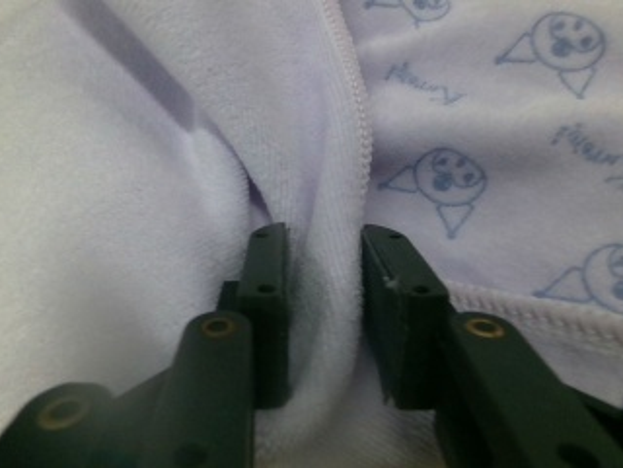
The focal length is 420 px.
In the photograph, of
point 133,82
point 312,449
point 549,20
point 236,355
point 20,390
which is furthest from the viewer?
point 133,82

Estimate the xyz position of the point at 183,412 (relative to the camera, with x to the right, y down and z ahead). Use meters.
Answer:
(-0.016, 0.022, 0.051)

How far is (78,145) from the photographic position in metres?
0.166

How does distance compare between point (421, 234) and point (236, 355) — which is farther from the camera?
point (421, 234)

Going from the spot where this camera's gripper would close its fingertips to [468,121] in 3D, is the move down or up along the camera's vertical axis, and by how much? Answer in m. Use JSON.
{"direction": "up", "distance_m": 0.041}

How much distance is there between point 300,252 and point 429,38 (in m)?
0.100

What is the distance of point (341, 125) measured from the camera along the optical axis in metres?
0.124

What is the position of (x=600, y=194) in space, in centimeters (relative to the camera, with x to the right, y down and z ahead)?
(7.7, -1.1, 11.7)

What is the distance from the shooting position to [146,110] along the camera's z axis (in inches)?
6.82

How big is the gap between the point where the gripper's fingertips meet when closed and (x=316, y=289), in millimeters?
12

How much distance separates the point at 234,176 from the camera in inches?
6.00

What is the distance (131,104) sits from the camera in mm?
173

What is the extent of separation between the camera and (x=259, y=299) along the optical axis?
7.5 cm

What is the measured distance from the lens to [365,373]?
0.338 feet

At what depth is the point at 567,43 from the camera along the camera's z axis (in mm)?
138

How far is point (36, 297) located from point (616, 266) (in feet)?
0.557

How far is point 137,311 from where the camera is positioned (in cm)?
12.9

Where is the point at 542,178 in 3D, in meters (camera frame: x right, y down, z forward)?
(0.066, -0.016, 0.125)

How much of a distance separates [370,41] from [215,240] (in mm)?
100

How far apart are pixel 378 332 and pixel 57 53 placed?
185mm

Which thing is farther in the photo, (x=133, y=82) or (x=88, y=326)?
(x=133, y=82)

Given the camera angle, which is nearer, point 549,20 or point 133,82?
point 549,20

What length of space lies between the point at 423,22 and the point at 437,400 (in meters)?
0.141

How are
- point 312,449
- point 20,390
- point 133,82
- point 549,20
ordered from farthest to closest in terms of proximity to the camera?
point 133,82 → point 549,20 → point 20,390 → point 312,449

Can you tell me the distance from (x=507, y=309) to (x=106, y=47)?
0.185m

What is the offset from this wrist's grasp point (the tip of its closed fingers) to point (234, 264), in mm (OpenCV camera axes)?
(-27, 3, 19)

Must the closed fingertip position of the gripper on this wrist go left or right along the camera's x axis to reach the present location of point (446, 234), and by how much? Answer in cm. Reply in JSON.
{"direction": "right", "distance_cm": 3.8}
